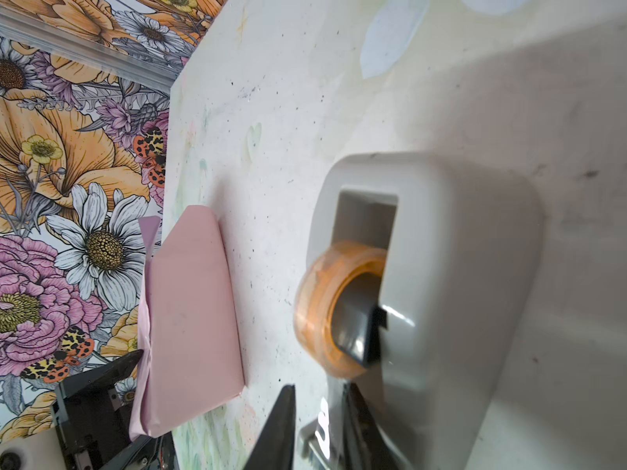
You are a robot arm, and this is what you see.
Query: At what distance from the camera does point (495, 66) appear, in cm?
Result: 9.5 cm or so.
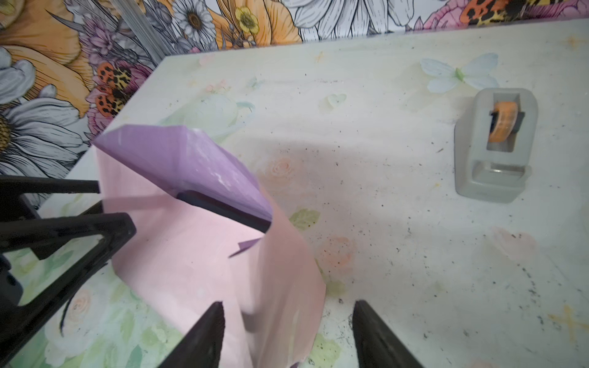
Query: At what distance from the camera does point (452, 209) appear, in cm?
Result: 23.9 cm or so.
